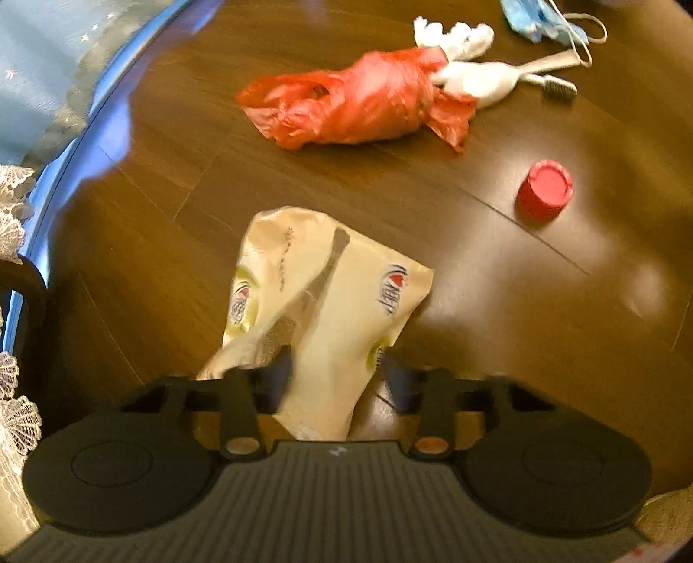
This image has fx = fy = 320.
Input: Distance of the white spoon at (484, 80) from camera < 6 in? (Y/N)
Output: N.
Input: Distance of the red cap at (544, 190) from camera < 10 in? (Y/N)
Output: Y.
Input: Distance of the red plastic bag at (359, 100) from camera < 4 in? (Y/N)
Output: N.
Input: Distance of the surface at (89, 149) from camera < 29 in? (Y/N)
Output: Y.
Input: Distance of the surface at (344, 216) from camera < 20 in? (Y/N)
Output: Y.
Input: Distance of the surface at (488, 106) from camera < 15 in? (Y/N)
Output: Y.
